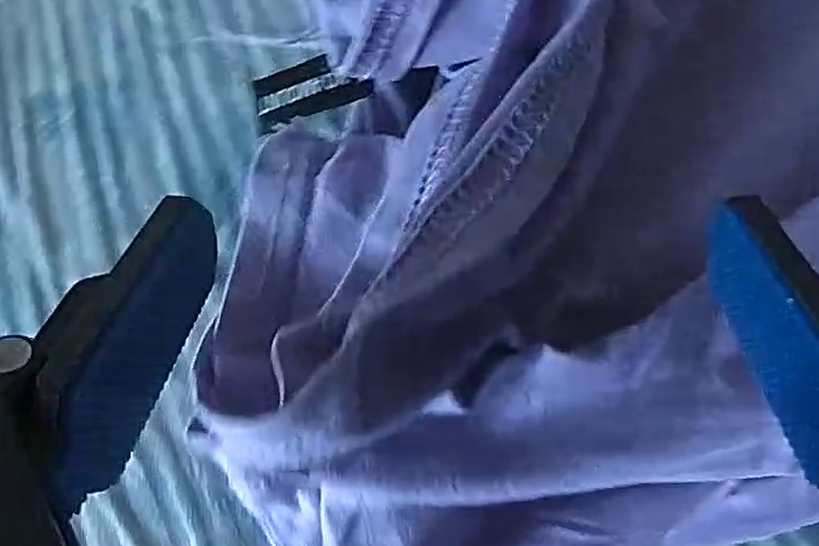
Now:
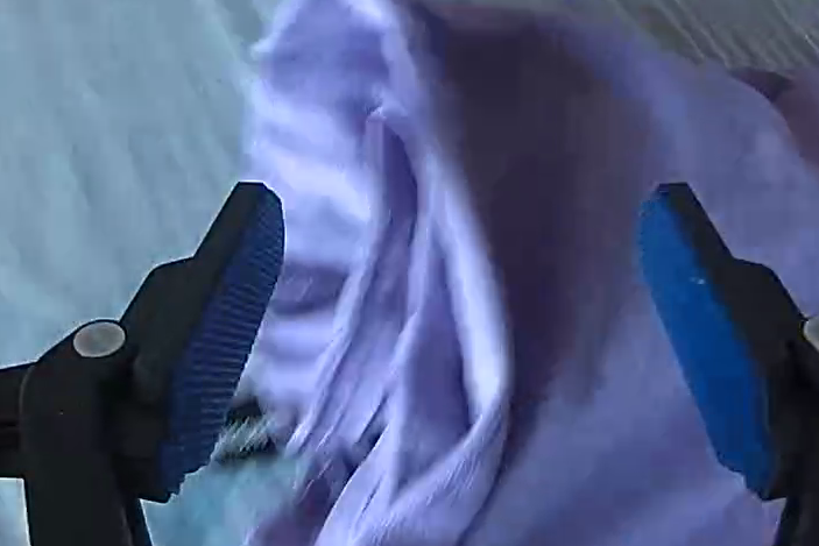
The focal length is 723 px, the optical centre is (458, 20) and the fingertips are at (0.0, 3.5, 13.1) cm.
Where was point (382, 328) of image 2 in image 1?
out of view
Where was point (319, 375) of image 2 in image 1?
out of view
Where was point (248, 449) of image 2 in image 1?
[307, 97]
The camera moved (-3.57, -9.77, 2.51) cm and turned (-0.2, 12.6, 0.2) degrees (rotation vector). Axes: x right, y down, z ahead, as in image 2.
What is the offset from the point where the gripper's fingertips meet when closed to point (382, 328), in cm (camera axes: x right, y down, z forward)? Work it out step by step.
In image 1: out of view, so can't triangulate
Depth by eye ≈ 17.1 cm
Right of the camera ≈ -1.9 cm
Down from the camera ≈ 7.8 cm
Offset = (right, down, depth) - fingertips = (-1.9, 7.8, 17.1) - (0.0, 3.5, 13.1) = (-1.9, 4.3, 4.0) cm
If I closed now, would that point be between the fingertips? no
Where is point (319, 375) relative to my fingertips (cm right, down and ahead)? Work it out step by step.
In image 1: out of view, so can't triangulate
Depth by eye ≈ 16.9 cm
Right of the camera ≈ -3.6 cm
Down from the camera ≈ 9.2 cm
Offset = (right, down, depth) - fingertips = (-3.6, 9.2, 16.9) - (0.0, 3.5, 13.1) = (-3.6, 5.7, 3.8) cm
If I closed now, would that point be between the fingertips? no
